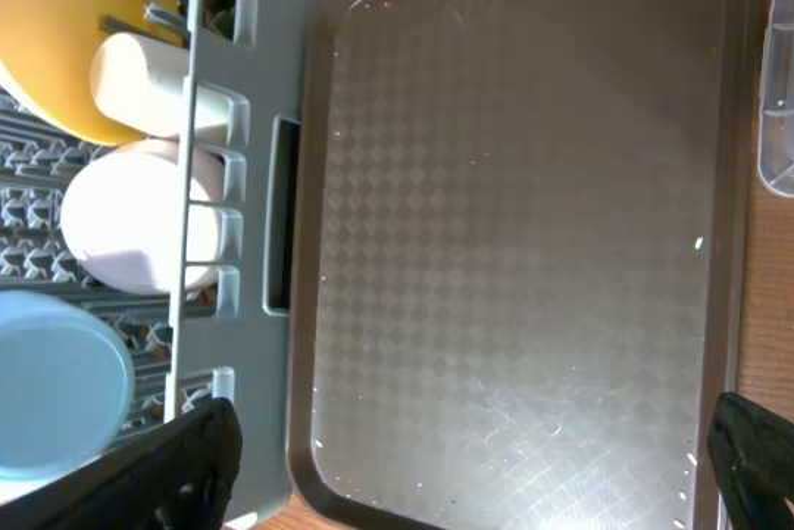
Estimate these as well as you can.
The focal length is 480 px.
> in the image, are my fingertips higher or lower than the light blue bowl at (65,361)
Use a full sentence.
In the image, the fingertips appear lower than the light blue bowl at (65,361).
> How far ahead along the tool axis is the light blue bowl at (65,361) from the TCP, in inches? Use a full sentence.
For the fingertips to be even with the light blue bowl at (65,361), the arm must advance 7.6 inches.
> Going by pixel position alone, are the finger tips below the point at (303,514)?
No.
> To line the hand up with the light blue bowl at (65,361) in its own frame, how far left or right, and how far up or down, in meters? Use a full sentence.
In gripper coordinates, pointing the fingers straight at the light blue bowl at (65,361) calls for a shift of 0.274 meters to the left and 0.124 meters down.
